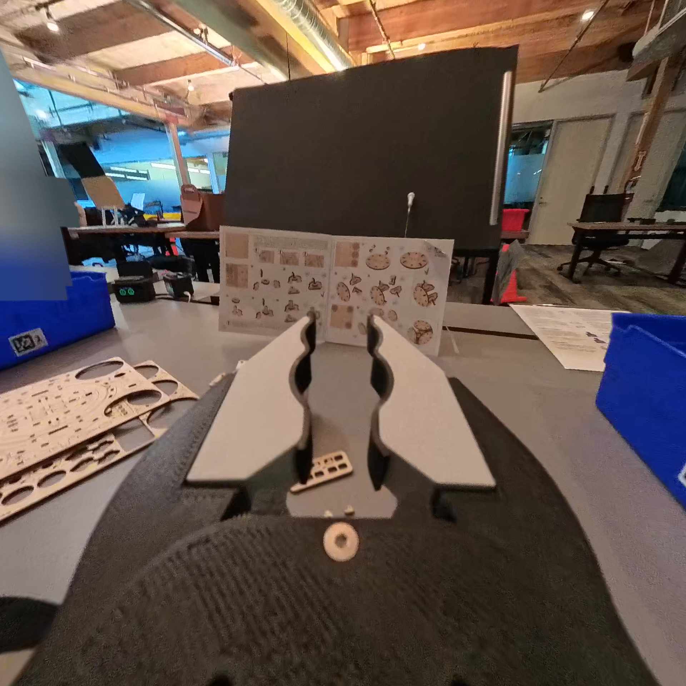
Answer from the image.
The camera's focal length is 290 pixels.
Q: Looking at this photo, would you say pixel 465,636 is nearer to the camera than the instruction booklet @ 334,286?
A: yes
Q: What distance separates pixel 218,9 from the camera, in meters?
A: 2.848
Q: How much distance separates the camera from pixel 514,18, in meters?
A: 3.678
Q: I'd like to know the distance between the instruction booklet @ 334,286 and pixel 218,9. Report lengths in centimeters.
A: 418.3
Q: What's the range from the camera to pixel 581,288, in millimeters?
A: 3303
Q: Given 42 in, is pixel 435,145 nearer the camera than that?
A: yes
